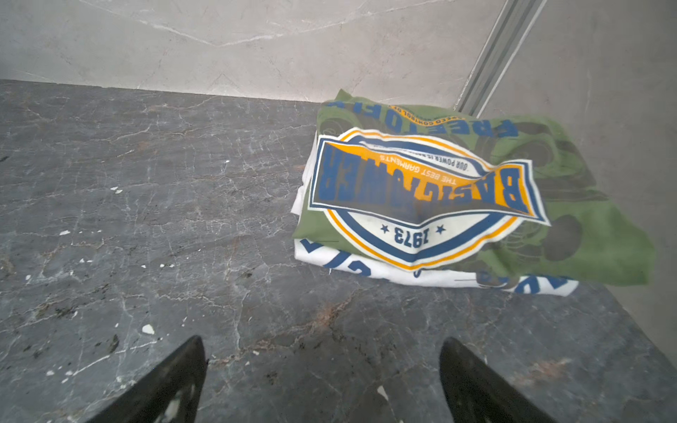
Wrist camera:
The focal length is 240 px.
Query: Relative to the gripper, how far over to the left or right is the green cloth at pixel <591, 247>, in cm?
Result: Roughly 16.1 cm to the right.
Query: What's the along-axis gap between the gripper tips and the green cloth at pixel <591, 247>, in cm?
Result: 5.4 cm from the fingertips.
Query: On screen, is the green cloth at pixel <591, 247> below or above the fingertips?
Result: In the shot, the green cloth at pixel <591, 247> is above the fingertips.
